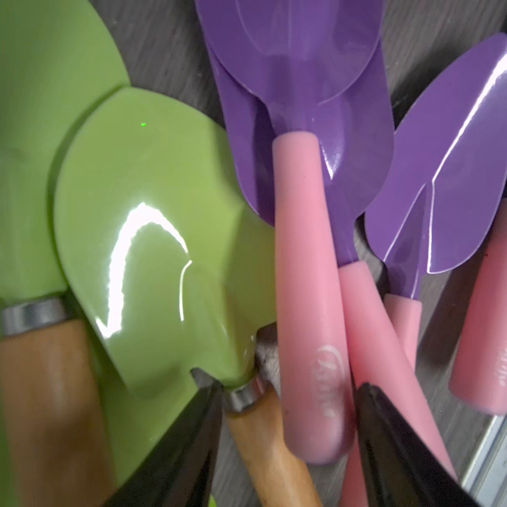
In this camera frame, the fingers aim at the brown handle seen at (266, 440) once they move down.
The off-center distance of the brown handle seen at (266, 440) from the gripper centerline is 0.7 cm to the left.
